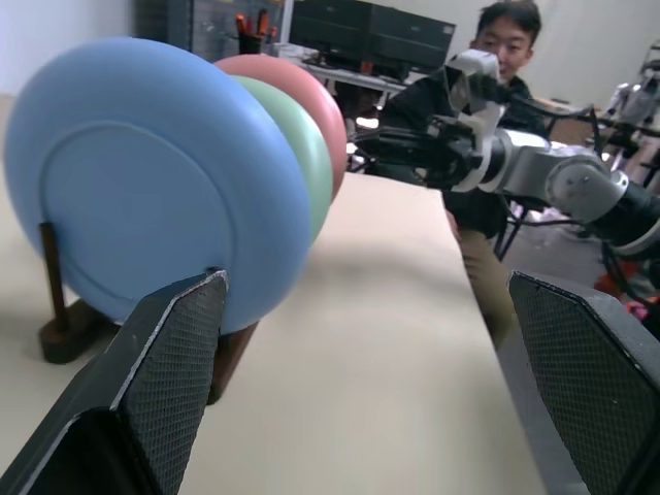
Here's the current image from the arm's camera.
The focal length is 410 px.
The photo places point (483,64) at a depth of 37.3 cm.
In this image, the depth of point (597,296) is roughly 7.5 cm.
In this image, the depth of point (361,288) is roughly 41.7 cm.
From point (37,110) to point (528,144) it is 40.0 cm.
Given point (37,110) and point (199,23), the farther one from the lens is point (199,23).
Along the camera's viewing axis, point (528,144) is 40.0 cm out.
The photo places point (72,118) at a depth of 20.1 cm.
